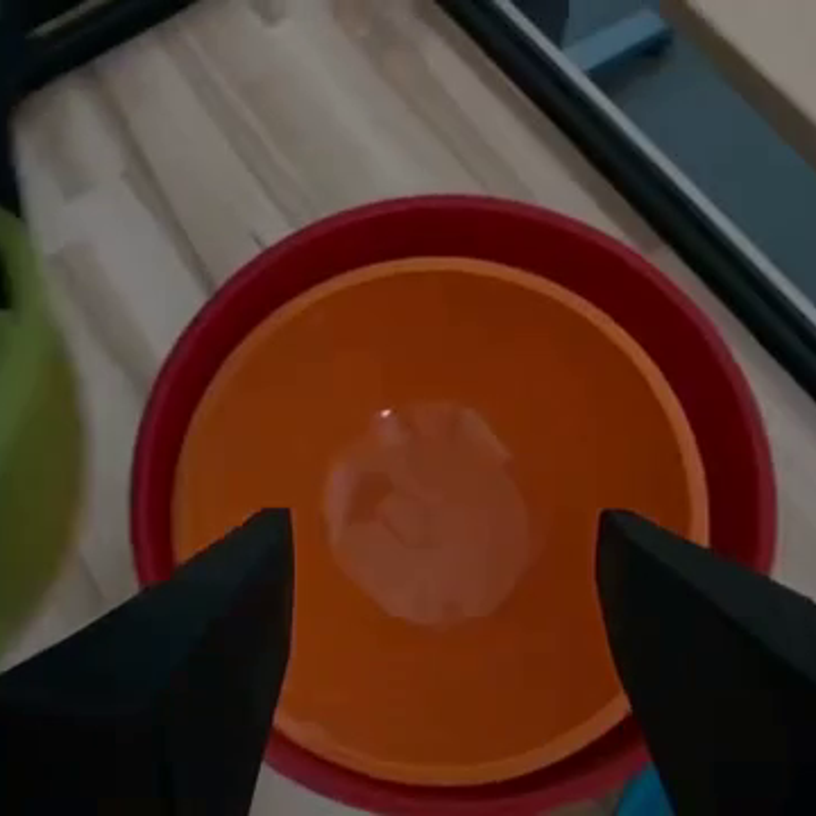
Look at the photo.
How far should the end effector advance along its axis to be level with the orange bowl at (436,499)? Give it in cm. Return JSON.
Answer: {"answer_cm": 24.1}
